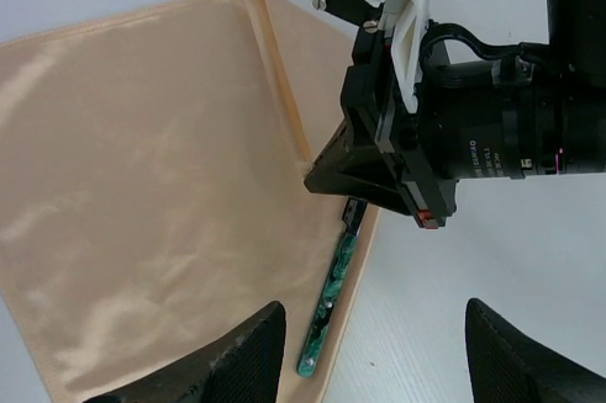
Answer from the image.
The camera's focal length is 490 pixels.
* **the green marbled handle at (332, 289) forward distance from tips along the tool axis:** 13.1 centimeters
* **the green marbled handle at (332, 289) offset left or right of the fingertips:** 3.2 centimeters to the left
